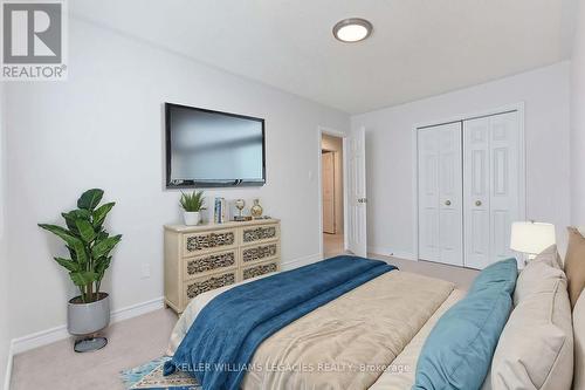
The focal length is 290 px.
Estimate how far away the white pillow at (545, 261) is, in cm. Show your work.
Edges: (514, 293), (563, 269)
Actual size: about 22.4 cm
Size in pixels = sqrt((563 - 514)^2 + (293 - 269)^2) = 55 px
Depth = focal length * actual size / size in pixels = 290 * 22.4 / 55 = 118.1 cm
